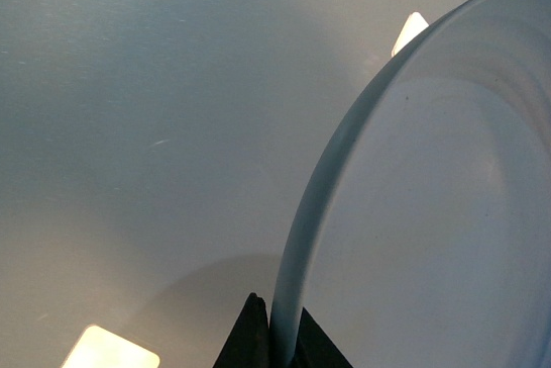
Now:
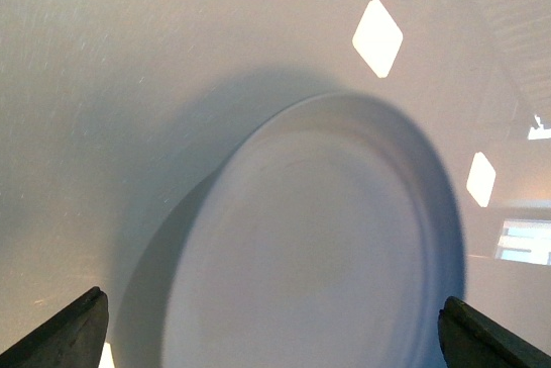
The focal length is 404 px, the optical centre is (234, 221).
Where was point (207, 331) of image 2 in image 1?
[155, 254]
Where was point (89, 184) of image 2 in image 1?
[63, 131]
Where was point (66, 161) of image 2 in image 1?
[46, 113]
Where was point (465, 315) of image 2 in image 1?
on the gripper
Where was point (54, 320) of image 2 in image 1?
on the gripper
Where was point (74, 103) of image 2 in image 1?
[54, 70]
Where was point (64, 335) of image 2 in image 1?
on the gripper
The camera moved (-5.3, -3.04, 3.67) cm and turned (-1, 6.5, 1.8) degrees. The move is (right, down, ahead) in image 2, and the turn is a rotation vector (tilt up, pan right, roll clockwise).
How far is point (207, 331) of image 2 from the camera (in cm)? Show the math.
In image 1: (155, 254)
Lens distortion: small
Without the rotation = (155, 254) rotated by (1, -6.5, -1.8) degrees = (107, 251)
Parallax in x = 107 - 207 = -100 px
Pixels from centre = 107 - 234 = -127 px
Depth = (focal length · move right - pixels from centre · move ahead) / parallax = (404 · (-5.3) - (-127) · 3.67) / (-100) = (-2141.2 - (-466.09)) / (-100) = -1675.11 / (-100) = 16.8 cm
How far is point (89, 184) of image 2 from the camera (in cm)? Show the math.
In image 1: (63, 131)
Lens distortion: small
Without the rotation = (63, 131) rotated by (1, -6.5, -1.8) degrees = (2, 125)
Parallax in x = 2 - 89 = -87 px
Pixels from centre = 2 - 234 = -232 px
Depth = (focal length · move right - pixels from centre · move ahead) / parallax = (404 · (-5.3) - (-232) · 3.67) / (-87) = (-2141.2 - (-851.44)) / (-87) = -1289.76 / (-87) = 14.8 cm
